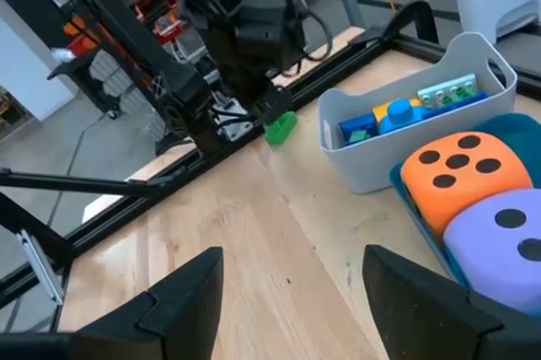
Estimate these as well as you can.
What is the depth gap between the gripper fingertips and the purple die @ 519,246, along the approach direction only?
A) 5.4 cm B) 10.0 cm C) 18.8 cm D) 35.1 cm
Answer: B) 10.0 cm
my fingertips and the orange die @ 459,164, less than 50 cm apart?
A) No B) Yes
Answer: B) Yes
Quick one: is the purple die @ 519,246 leftward of the tool tip?
A) Yes B) No
Answer: B) No
